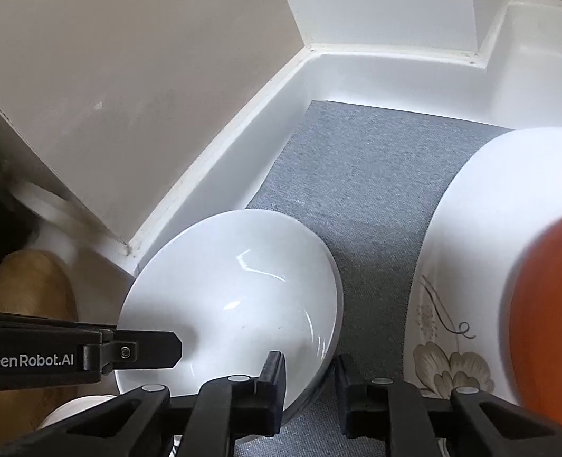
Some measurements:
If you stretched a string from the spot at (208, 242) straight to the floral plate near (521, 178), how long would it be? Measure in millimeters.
My estimate is 171 mm.
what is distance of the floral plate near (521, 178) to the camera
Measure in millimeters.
Looks like 185 mm.
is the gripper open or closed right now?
it's open
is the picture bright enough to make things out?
yes, it's well lit and the main items are easy to see.
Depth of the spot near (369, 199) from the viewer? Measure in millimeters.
Roughly 237 mm.
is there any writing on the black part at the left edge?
yes, there's some white lettering on it.
